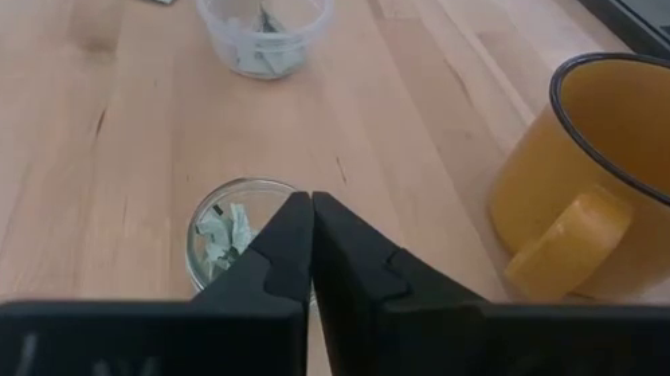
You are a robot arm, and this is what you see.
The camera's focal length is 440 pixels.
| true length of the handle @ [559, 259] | 6.4 cm |
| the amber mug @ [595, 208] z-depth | 18.4 cm |
